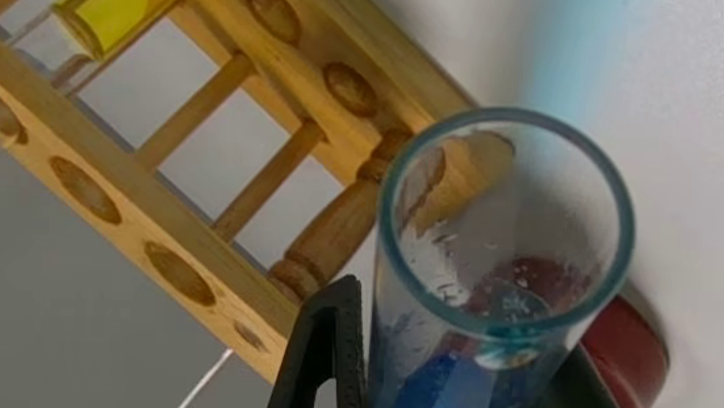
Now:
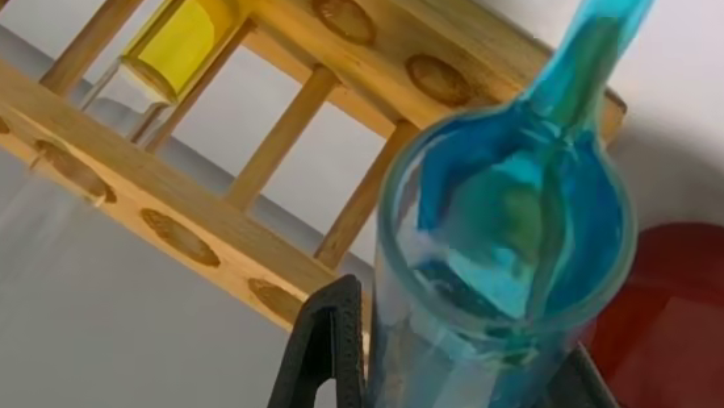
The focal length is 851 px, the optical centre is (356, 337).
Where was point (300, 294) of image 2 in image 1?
[199, 264]
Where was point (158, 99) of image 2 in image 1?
[82, 52]
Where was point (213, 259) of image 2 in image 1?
[114, 217]
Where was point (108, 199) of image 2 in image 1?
[19, 140]
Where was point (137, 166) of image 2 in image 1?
[57, 113]
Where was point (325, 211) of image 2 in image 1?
[223, 189]
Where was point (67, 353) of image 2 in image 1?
out of view
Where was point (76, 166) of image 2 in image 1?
out of view
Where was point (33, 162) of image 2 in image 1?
out of view
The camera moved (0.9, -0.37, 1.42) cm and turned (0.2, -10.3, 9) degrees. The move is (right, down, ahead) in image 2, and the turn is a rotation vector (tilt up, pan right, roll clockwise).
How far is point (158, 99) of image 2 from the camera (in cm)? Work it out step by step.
Match in image 1: (82, 52)
Lens distortion: small
Corrected for the turn = (82, 52) rotated by (-0.2, 10.3, -9) degrees = (204, 100)
Disparity in x = 204 - 158 = 46 px
Pixels from centre = 204 - 356 = -152 px
Depth = (focal length * move right - pixels from centre * move ahead) / disparity = (851 * 0.9 - (-152) * 1.42) / 46 = (765.9 - (-215.84)) / 46 = 981.74 / 46 = 21.3 cm
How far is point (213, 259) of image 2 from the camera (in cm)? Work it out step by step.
Match in image 1: (114, 217)
Lens distortion: small
Corrected for the turn = (114, 217) rotated by (-0.2, 10.3, -9) degrees = (258, 250)
Disparity in x = 258 - 213 = 45 px
Pixels from centre = 258 - 356 = -98 px
Depth = (focal length * move right - pixels from centre * move ahead) / disparity = (851 * 0.9 - (-98) * 1.42) / 45 = (765.9 - (-139.16)) / 45 = 905.06 / 45 = 20.1 cm
